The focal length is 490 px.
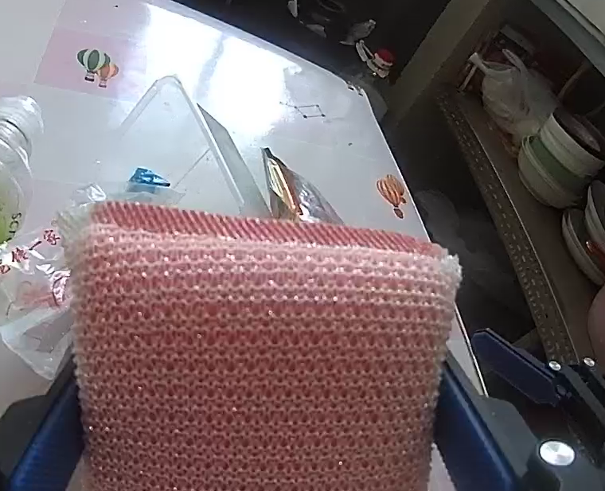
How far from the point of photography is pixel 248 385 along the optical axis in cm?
9.2

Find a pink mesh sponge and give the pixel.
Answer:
(255, 395)

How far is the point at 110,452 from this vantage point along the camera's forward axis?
0.091 m

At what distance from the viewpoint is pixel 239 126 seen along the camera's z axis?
0.419 m

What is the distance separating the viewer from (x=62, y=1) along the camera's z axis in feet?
1.359

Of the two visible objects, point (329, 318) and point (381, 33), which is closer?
point (329, 318)

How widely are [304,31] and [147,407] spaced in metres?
1.231

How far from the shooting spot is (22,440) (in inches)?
2.87

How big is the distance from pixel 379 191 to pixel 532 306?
1.570 feet

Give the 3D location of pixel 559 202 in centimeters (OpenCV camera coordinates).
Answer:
(52.0, -8.2, 88.9)

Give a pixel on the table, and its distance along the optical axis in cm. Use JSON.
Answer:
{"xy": [1, 13], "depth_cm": 35.9}

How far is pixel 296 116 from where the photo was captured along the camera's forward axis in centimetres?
47.1

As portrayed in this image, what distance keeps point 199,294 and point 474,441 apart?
6.1 cm

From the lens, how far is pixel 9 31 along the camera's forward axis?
0.353 m

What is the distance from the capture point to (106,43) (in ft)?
1.331

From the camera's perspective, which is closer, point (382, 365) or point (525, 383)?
point (382, 365)

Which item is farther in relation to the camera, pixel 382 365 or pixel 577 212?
pixel 577 212

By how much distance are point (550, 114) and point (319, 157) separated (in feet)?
2.466

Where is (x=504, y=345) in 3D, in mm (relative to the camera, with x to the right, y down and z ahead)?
(109, 54, 244)
